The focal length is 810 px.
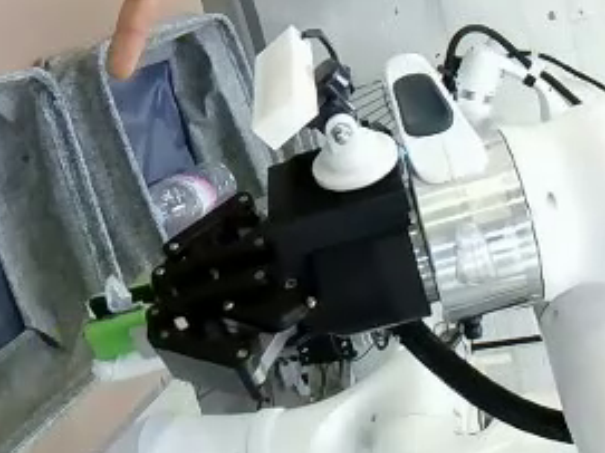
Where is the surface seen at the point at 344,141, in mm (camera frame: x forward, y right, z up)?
(348, 18, 37)

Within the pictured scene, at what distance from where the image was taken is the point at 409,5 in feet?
11.298

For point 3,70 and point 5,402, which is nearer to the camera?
point 5,402

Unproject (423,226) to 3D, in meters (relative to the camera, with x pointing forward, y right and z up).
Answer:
(0.359, 0.054, 0.000)

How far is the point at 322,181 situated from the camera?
361 mm

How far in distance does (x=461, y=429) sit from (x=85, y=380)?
442 mm

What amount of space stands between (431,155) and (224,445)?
0.647m

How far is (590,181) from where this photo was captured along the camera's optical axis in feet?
1.140

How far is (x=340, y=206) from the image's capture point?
35.3 cm

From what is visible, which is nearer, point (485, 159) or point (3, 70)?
point (485, 159)

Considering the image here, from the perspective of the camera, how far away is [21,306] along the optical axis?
593 millimetres

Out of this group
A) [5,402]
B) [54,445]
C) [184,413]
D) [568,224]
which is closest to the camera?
[568,224]

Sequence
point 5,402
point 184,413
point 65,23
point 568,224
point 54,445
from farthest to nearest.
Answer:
point 184,413 → point 65,23 → point 54,445 → point 5,402 → point 568,224

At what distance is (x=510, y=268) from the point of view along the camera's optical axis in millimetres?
360

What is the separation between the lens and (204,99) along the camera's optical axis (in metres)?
0.895

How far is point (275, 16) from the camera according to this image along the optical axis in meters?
3.639

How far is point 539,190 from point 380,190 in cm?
7.1

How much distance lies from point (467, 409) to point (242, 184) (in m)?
0.360

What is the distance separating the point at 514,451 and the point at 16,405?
0.491 m

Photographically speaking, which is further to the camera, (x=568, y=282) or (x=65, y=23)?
(x=65, y=23)

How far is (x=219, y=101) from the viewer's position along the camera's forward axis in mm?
893

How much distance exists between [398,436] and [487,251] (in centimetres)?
51.8

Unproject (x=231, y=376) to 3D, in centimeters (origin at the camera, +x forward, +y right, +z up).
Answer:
(36.8, -3.3, -6.9)
